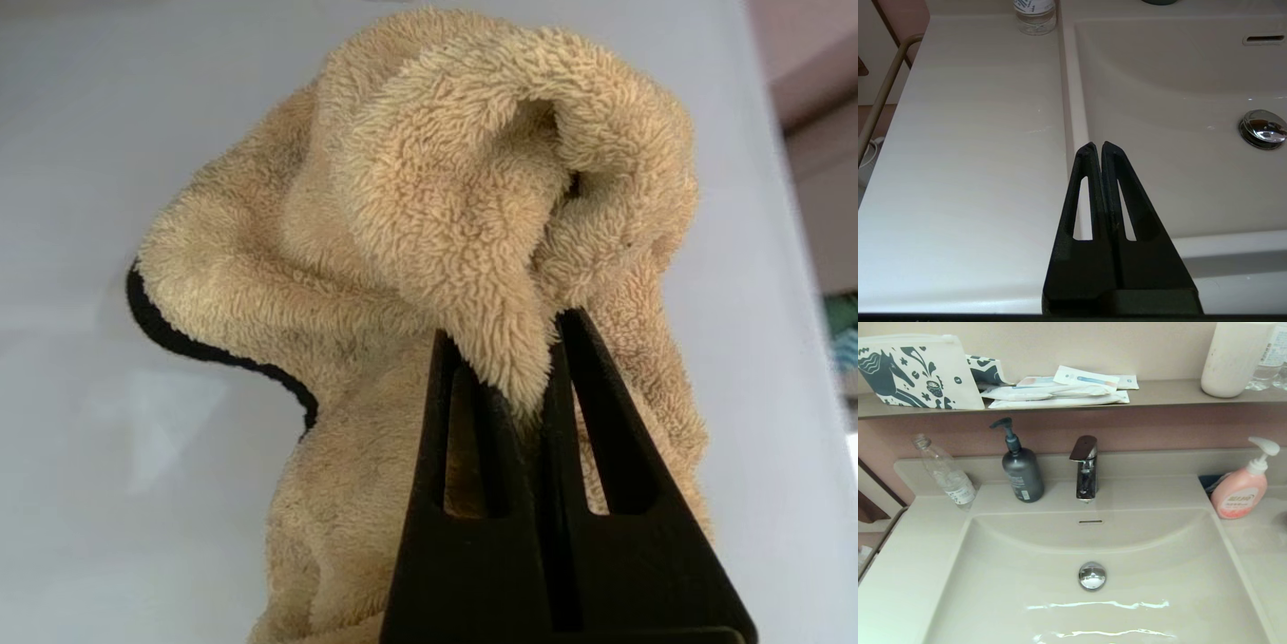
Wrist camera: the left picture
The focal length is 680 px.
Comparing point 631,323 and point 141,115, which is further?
point 141,115

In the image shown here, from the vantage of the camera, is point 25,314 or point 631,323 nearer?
point 631,323

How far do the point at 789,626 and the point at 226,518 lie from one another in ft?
0.593

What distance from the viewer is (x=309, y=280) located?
0.131m

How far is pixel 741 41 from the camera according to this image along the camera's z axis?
0.250m

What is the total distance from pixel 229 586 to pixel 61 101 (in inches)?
5.76

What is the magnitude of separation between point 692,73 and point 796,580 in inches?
7.12

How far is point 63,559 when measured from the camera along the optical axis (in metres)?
0.177

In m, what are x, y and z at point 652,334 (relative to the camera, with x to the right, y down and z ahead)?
(0.044, 0.002, 0.132)

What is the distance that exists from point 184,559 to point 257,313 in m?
0.089

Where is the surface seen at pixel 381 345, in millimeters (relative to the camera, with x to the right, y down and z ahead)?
(-9, 4, 132)

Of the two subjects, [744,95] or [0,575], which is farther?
[744,95]

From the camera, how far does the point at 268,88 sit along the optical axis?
0.211 m

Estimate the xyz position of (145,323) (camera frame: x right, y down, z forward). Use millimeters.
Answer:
(-80, 1, 195)

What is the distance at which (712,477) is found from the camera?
0.219 metres

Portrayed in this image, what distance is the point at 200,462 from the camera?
0.188 meters

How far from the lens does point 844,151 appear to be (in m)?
0.582

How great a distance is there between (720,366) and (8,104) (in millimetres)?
235

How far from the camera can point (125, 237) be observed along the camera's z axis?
0.199 m

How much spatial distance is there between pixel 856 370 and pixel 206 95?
3.469 ft

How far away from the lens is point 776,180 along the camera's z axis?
24.4 cm
